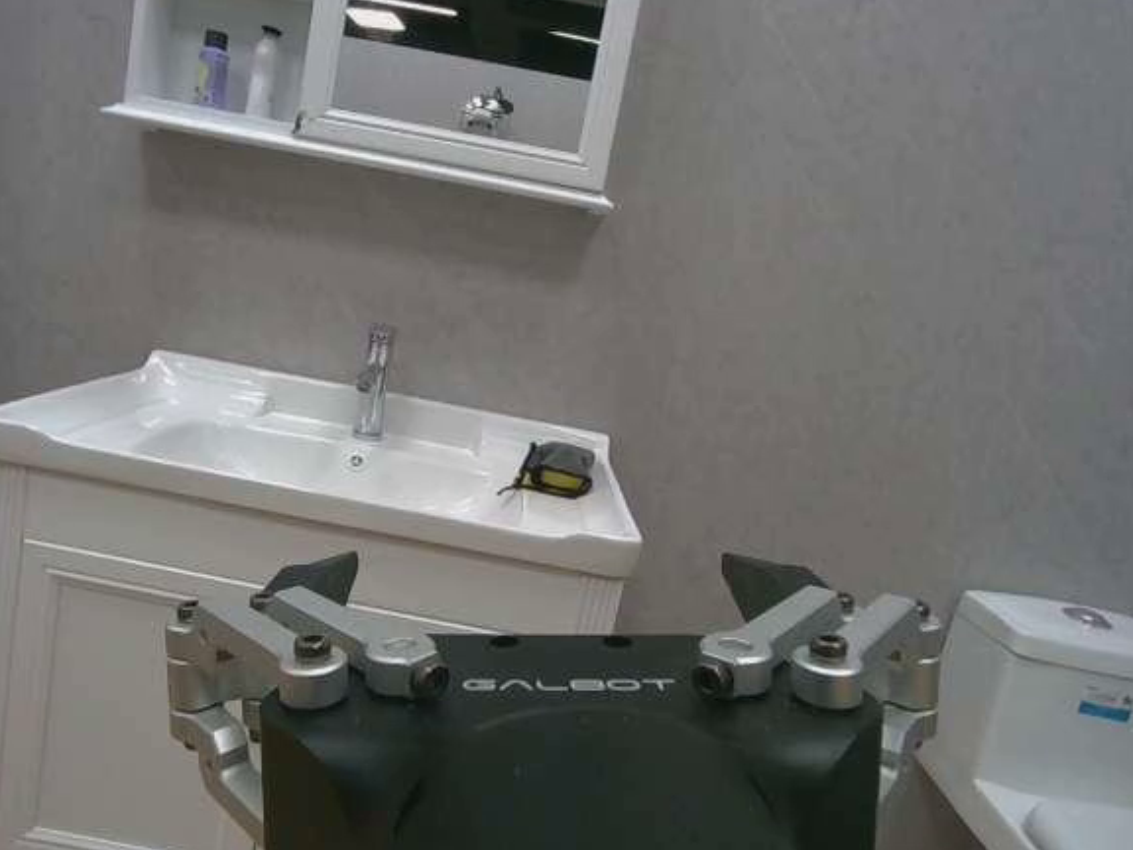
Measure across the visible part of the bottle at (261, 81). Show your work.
Actual span ≈ 14.0 cm
Endpoints: (257, 114), (269, 26)
Apparent span = √((269 − 257)² + (114 − 26)²) = 89 px
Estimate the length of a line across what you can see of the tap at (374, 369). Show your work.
Actual span ≈ 19.7 cm
Endpoints: (365, 440), (380, 323)
Apparent span = √((380 − 365)² + (440 − 323)²) = 118 px
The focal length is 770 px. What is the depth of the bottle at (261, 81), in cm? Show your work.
Depth = focal length × actual span ÷ apparent span = 770 × 14.0 ÷ 89 = 121.1 cm
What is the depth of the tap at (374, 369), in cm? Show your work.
Depth = focal length × actual span ÷ apparent span = 770 × 19.7 ÷ 118 = 128.6 cm
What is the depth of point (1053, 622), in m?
1.243
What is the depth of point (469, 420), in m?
1.321
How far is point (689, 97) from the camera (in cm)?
125.5
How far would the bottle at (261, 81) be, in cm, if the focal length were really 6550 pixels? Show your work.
Depth = focal length × actual span ÷ apparent span = 6550 × 14.0 ÷ 89 = 1030.3 cm
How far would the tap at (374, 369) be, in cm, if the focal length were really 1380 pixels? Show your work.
Depth = focal length × actual span ÷ apparent span = 1380 × 19.7 ÷ 118 = 230.4 cm
